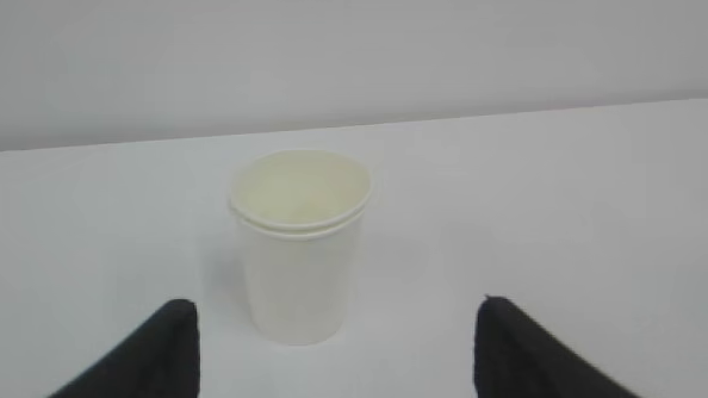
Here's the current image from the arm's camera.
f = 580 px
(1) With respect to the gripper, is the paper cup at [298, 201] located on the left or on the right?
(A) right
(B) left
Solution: (B)
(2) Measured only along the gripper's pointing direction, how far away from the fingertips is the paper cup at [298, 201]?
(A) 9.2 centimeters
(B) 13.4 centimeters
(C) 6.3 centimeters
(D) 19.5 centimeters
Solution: (D)
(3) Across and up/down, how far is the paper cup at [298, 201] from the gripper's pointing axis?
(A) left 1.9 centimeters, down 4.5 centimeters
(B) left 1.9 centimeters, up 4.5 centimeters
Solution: (A)
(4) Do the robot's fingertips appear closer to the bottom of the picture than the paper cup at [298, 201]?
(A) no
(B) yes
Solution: (B)
